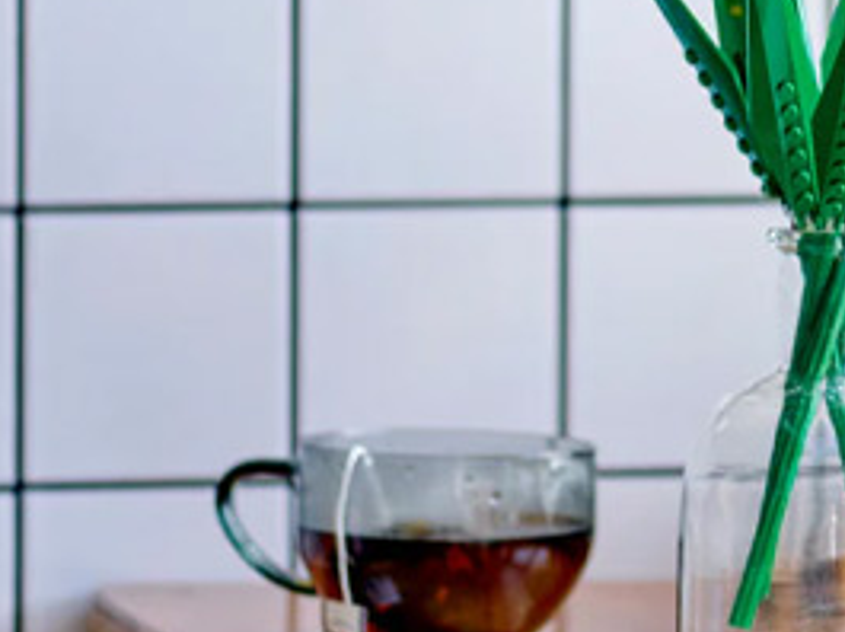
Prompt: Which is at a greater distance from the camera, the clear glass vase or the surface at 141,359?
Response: The surface at 141,359.

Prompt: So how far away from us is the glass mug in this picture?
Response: 1.49 m.

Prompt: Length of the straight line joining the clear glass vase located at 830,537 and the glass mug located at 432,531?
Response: 0.19 m.

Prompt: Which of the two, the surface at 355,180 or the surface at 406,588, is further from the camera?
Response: The surface at 355,180.

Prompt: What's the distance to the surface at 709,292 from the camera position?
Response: 1.75 m.

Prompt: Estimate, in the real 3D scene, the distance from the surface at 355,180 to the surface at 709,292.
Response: 0.15 m.

